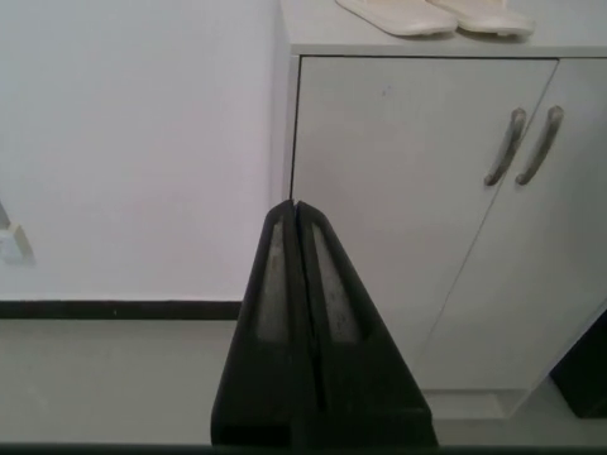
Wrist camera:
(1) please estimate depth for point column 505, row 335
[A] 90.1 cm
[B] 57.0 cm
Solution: [B] 57.0 cm
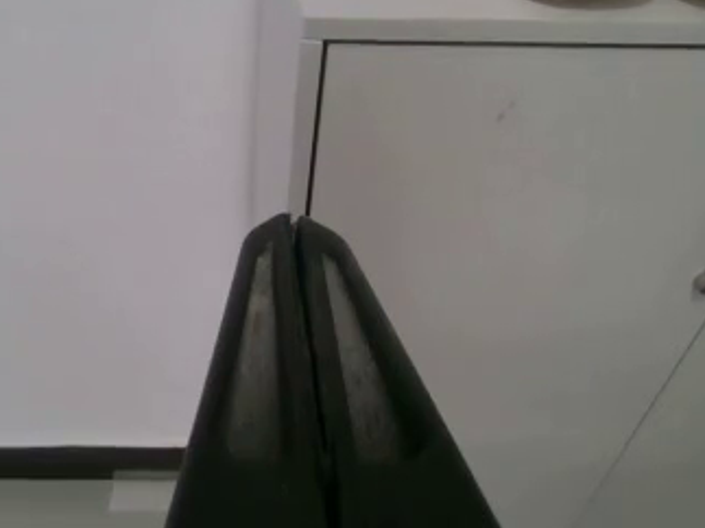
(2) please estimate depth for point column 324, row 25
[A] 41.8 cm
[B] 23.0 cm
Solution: [B] 23.0 cm
